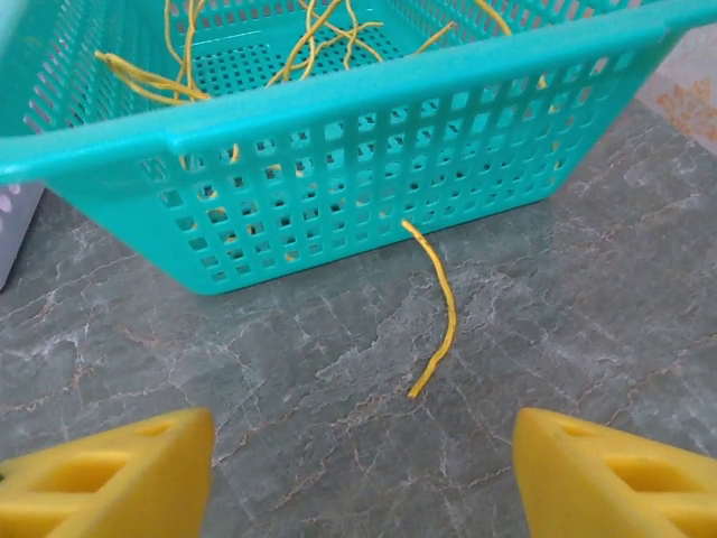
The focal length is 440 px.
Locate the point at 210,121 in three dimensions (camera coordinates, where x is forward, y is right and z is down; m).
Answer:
(0.103, -0.036, -0.034)

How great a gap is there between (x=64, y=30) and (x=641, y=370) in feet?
0.926

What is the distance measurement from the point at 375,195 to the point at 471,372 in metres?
0.079

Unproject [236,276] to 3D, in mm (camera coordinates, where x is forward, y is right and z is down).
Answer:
(189, -55, 5)

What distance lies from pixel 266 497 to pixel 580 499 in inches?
4.35

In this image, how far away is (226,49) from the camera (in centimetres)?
36.9

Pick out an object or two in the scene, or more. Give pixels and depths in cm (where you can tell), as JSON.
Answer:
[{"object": "yellow cables", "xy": [140, 73]}, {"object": "teal basket", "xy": [370, 135], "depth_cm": 14.1}]

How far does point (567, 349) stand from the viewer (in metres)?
0.174

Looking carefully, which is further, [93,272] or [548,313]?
[93,272]

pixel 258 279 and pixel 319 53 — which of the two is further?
pixel 319 53

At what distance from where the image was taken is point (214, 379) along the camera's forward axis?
0.175 metres

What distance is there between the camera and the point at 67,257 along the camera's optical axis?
0.224 m

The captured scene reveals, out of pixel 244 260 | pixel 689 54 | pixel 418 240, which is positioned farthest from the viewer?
pixel 689 54

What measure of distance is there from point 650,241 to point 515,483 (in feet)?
0.449

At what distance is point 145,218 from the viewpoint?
0.458ft

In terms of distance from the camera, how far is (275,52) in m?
0.361

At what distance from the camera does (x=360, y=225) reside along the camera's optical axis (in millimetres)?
188

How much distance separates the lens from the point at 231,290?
20.1 cm
